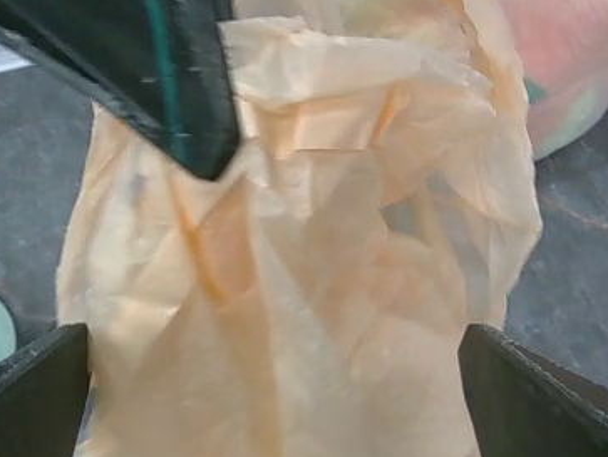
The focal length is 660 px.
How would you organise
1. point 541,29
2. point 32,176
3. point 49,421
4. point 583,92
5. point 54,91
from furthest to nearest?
1. point 54,91
2. point 32,176
3. point 583,92
4. point 541,29
5. point 49,421

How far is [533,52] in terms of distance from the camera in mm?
474

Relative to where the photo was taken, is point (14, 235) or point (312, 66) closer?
point (312, 66)

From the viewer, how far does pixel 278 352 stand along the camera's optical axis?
13.1 cm

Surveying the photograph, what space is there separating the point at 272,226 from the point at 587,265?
1.635 feet

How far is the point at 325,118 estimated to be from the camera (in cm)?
13.3

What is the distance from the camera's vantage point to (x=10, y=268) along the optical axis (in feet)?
1.741

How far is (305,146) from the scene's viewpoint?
131 millimetres

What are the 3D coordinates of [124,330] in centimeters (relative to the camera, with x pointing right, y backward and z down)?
(-3.8, -13.5, 2.1)

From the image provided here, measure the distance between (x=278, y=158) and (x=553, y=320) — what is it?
1.520 feet

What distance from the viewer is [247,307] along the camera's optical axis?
13.4 cm

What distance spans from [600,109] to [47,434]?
56.4cm

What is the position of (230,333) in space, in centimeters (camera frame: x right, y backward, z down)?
(-1.5, -13.6, 2.2)

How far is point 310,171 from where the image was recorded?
0.131 metres

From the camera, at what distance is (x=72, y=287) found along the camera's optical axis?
0.482 ft

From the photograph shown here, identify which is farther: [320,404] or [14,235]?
[14,235]

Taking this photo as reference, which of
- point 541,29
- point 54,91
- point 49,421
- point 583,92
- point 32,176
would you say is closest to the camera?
point 49,421

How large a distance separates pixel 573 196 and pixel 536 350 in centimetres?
15.7

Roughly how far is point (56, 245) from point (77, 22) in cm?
44.9

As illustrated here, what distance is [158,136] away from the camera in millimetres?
127

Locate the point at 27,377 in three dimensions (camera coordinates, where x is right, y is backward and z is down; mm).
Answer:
(-48, -112, 26)

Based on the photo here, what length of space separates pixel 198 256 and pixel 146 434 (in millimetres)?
43
